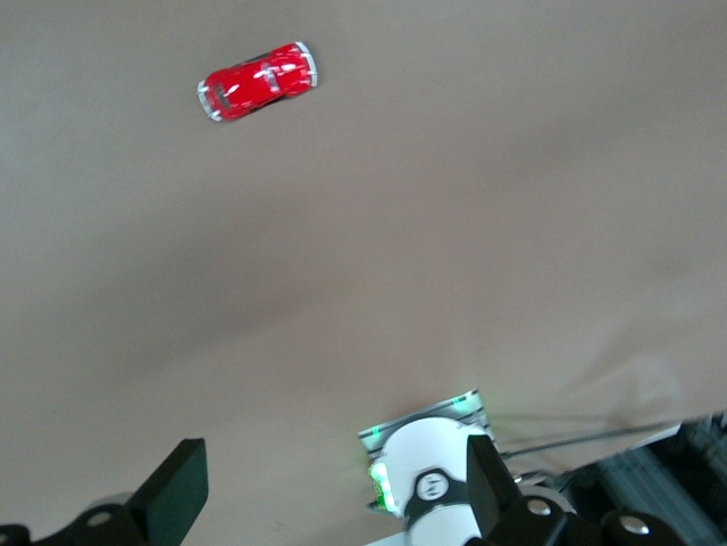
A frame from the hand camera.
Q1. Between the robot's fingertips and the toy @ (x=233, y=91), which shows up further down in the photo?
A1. The robot's fingertips

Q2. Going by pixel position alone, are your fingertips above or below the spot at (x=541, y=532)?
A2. Above

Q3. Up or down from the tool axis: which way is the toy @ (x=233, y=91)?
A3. Up

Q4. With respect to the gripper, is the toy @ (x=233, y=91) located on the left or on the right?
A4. Left

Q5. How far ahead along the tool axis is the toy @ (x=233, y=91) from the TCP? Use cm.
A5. Approximately 28.5 cm

